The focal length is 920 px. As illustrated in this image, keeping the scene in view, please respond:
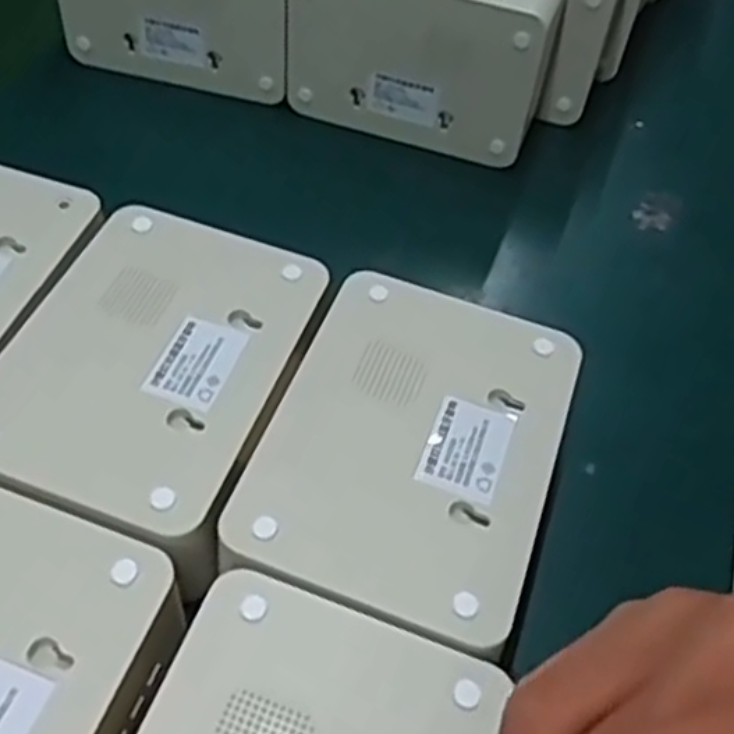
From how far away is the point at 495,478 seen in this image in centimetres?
33.9

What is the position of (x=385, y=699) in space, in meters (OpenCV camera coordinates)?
(0.005, 0.100, 0.292)

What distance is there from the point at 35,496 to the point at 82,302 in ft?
0.281

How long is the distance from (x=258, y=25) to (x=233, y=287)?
19.2 cm

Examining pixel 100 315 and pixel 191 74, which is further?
pixel 191 74

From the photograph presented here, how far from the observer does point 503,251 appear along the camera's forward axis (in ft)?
1.581

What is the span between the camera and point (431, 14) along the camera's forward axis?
45.3cm

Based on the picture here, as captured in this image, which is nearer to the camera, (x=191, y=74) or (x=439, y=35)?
(x=439, y=35)

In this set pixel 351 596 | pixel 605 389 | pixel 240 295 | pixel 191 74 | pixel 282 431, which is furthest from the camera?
pixel 191 74

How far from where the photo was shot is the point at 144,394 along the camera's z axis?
0.348 meters

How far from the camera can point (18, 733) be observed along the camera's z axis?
0.275 m

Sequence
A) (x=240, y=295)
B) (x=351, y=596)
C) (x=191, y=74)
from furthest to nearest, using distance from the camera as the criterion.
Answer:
(x=191, y=74) > (x=240, y=295) > (x=351, y=596)

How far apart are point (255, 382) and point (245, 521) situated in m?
0.060

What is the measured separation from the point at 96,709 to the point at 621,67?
0.471 meters

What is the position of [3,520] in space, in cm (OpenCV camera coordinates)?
(-12.2, 5.1, 31.3)

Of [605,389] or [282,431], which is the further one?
[605,389]

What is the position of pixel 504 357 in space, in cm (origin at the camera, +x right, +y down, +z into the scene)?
(5.5, -0.4, 37.0)

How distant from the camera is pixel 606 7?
18.79 inches

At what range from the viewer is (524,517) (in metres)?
0.330

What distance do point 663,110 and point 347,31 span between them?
211mm

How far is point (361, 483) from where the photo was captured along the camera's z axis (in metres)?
0.331

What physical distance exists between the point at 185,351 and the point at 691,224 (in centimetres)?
29.2

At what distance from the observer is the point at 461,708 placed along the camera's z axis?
0.953 ft
